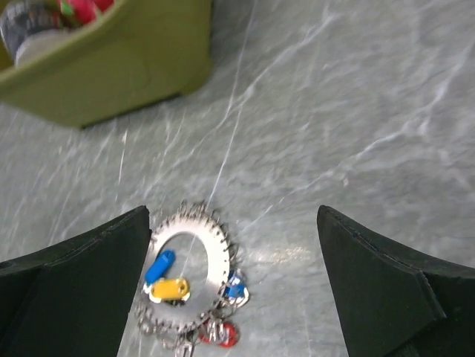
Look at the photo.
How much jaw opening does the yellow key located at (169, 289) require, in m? Just about 0.027 m.
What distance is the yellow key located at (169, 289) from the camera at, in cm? Close to 34.3 cm.
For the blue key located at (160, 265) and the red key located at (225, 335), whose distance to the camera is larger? I think the blue key.
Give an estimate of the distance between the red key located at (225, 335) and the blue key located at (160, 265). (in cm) My estimate is 11.6 cm.
